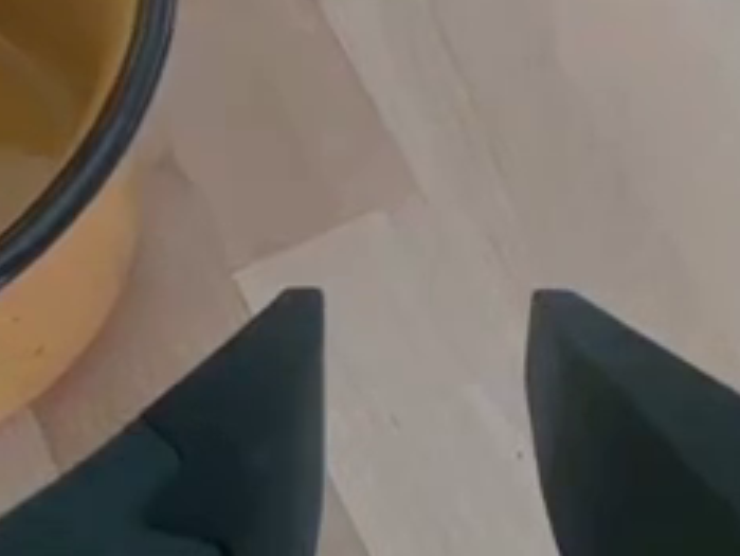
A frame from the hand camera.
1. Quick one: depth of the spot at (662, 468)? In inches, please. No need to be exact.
Around 3 inches.
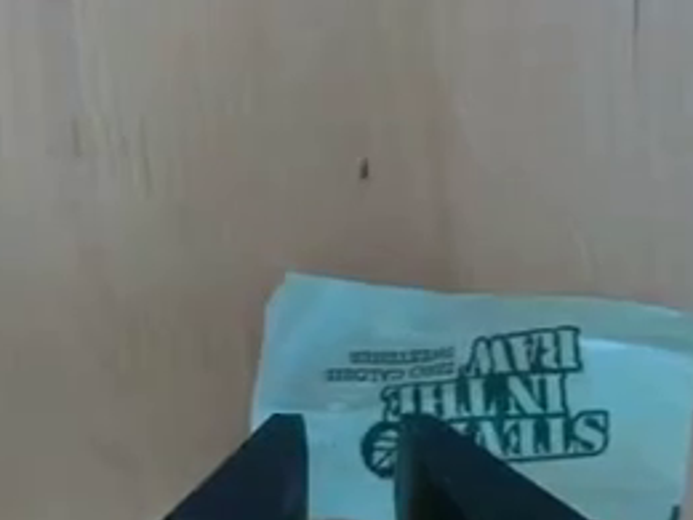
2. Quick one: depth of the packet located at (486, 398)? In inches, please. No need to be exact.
Around 5 inches.
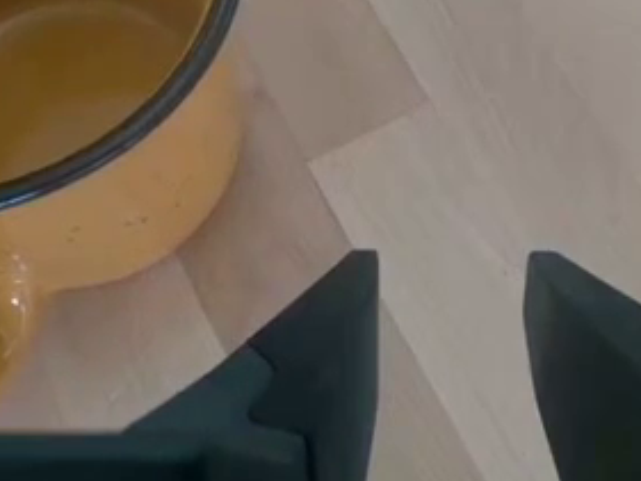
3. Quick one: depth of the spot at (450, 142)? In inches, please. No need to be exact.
Around 9 inches.
